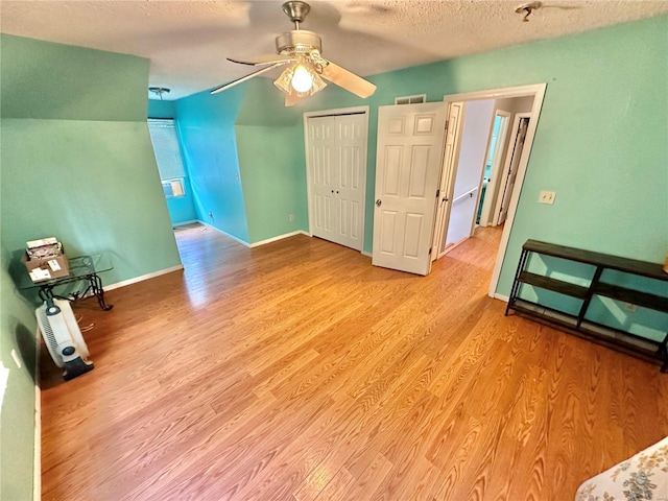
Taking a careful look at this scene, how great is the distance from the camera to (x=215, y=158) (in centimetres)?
423

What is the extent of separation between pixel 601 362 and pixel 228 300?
10.5ft

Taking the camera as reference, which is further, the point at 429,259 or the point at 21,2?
the point at 429,259

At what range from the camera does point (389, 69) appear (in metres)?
2.78

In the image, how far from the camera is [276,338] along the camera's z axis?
222 centimetres

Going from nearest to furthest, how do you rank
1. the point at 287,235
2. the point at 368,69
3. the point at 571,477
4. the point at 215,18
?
the point at 571,477
the point at 215,18
the point at 368,69
the point at 287,235

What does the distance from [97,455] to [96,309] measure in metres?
1.74

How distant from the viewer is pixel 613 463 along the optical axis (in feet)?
4.39

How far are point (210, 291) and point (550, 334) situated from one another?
3286 millimetres

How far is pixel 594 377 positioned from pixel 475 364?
77 centimetres

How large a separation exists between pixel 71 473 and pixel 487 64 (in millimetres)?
3874

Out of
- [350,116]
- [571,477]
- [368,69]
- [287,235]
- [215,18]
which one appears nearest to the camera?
[571,477]

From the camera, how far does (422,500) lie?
1.23m

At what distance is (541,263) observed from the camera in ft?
7.79

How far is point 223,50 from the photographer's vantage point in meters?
2.07

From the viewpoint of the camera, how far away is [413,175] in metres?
2.88

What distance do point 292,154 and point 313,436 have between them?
3832 millimetres

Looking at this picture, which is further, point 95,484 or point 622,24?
point 622,24

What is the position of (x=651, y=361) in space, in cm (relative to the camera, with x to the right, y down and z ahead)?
(230, 80, 191)

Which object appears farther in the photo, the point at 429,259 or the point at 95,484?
the point at 429,259

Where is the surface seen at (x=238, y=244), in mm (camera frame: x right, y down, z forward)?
(-1564, -94, 4320)

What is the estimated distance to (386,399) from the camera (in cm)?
170

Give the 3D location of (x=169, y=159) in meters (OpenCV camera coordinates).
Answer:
(-3.08, -1.71, 4.94)
